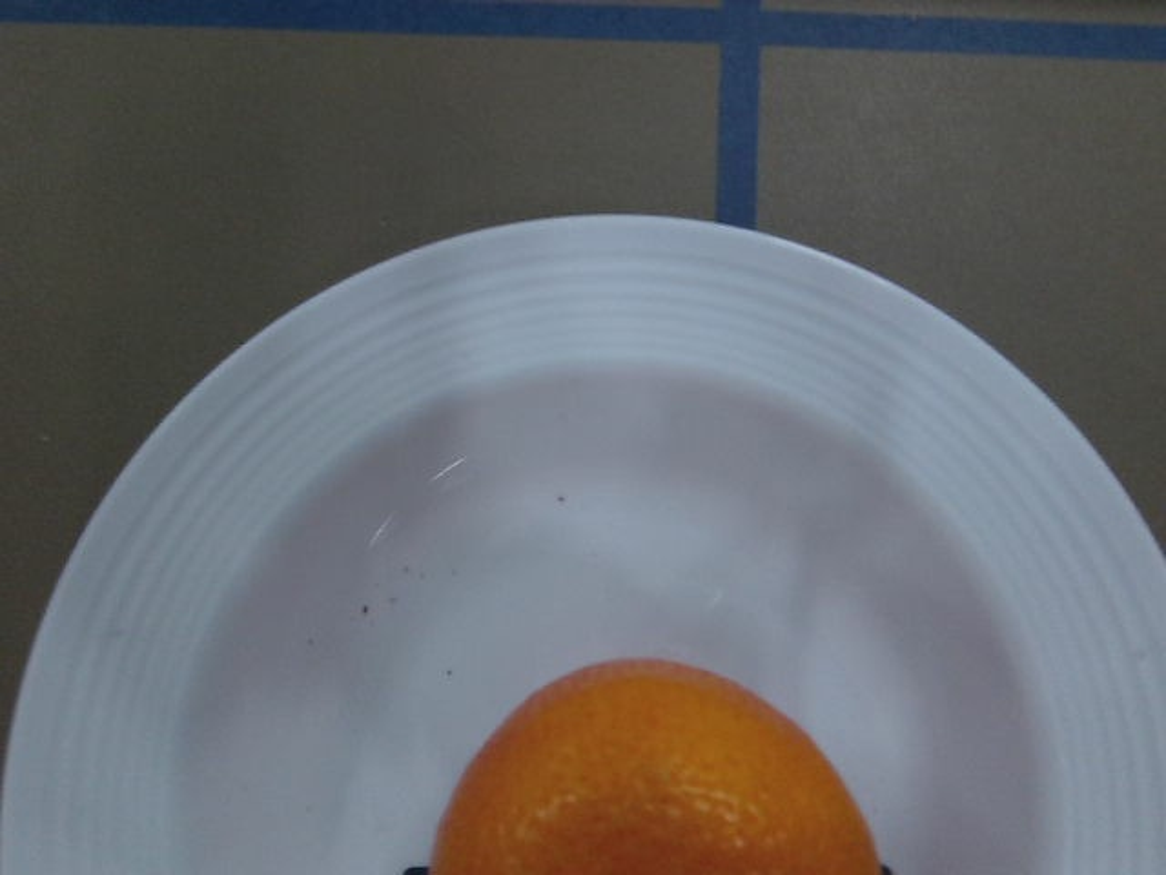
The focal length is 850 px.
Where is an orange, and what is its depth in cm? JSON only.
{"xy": [642, 766], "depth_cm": 13.8}
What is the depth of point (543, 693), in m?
0.159
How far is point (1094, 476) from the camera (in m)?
0.158
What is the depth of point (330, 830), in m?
0.176
